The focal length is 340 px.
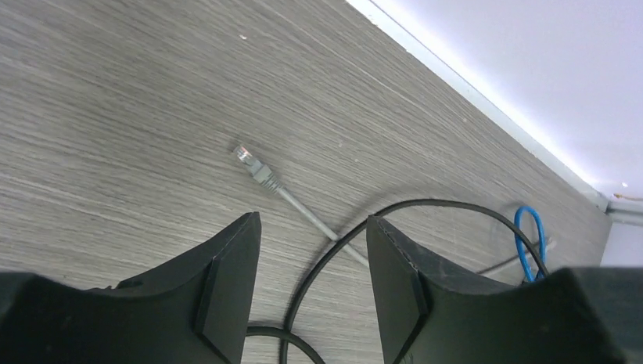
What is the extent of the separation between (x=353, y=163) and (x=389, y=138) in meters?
0.044

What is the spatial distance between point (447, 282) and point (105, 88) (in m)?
0.207

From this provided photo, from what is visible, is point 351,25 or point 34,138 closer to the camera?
point 34,138

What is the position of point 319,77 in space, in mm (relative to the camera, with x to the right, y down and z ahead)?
(-2, -81, 262)

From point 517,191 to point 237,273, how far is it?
0.410 metres

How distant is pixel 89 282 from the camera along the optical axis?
198 mm

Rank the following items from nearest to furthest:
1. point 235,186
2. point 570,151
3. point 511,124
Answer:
1. point 235,186
2. point 511,124
3. point 570,151

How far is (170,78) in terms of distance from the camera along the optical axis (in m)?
0.209

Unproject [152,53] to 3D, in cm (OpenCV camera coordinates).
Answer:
(-10.2, -7.8, 20.3)

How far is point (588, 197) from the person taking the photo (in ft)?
1.708

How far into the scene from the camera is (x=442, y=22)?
283mm

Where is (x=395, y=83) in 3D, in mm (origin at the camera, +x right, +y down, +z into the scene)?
(66, -88, 301)

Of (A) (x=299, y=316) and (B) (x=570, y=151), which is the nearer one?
(A) (x=299, y=316)

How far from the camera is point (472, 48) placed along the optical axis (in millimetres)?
304

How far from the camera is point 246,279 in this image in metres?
0.121

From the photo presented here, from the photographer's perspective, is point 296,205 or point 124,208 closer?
point 124,208

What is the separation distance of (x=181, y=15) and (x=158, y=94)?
0.169 feet

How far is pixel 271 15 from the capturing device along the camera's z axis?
0.780 feet

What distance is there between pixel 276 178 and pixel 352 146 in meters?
0.073

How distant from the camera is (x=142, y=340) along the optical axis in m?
0.055

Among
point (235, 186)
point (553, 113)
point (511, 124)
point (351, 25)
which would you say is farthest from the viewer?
point (511, 124)

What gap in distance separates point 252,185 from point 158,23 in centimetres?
11.8

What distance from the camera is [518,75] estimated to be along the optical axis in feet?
1.046
